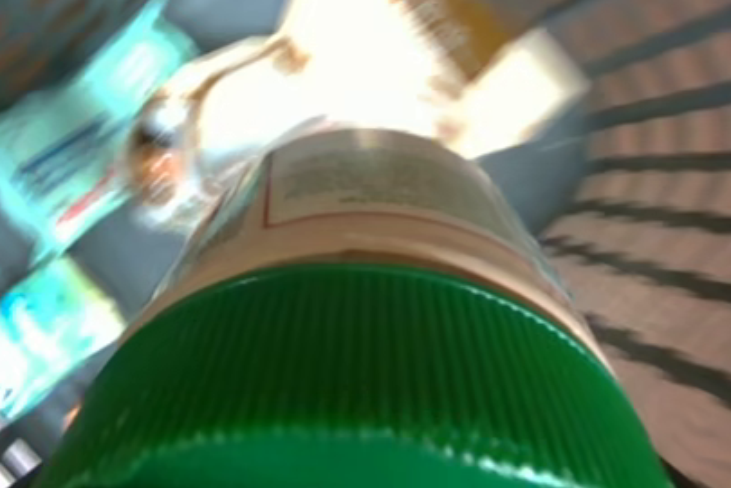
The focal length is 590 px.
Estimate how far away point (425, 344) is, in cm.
6.2
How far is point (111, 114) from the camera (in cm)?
28.6
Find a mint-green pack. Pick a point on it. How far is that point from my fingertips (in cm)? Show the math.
Where the fingertips would meet: at (313, 451), depth ≈ 9.5 cm
Mint-green pack: at (46, 149), depth ≈ 27.8 cm
Forward = object depth - fingertip depth = 27.8 - 9.5 = 18.3 cm
Right of the fingertips ≈ -12.9 cm
Down from the fingertips ≈ -7.9 cm
Straight-line distance = √(forward² + right² + down²) = √(18.3² + (-12.9)² + (-7.9)²) = 23.7 cm
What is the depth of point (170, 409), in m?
0.059
